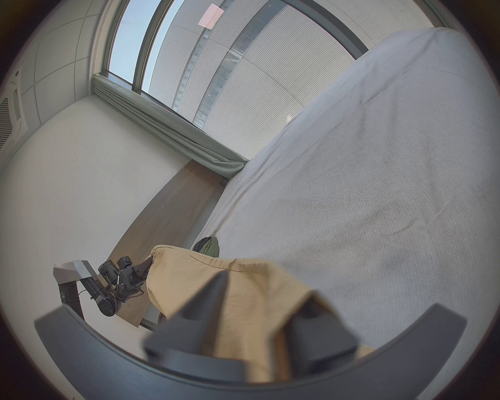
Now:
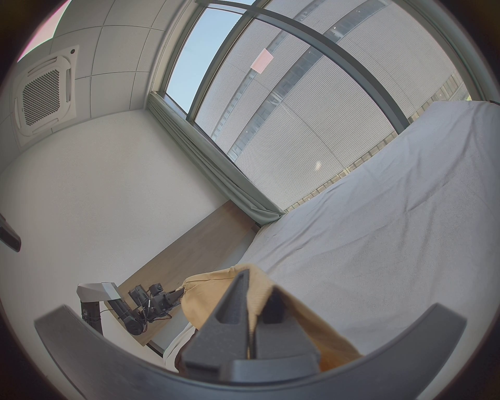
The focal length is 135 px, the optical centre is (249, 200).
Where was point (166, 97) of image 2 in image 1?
[110, 75]
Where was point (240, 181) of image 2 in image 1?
[197, 136]
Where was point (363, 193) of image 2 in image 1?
[318, 110]
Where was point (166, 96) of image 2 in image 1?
[109, 74]
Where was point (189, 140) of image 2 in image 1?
[138, 109]
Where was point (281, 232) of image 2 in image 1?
[244, 176]
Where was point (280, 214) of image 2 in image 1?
[245, 162]
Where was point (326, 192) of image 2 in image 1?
[285, 127]
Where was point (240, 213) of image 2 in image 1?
[205, 171]
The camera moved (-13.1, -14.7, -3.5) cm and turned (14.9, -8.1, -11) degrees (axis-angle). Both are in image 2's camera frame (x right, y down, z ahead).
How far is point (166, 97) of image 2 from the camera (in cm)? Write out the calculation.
In image 1: (110, 75)
Lens distortion: too large to triangulate
Depth ≈ 154.8 cm
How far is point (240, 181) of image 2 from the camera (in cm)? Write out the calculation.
In image 1: (197, 136)
Lens distortion: too large to triangulate
Depth ≈ 133.3 cm
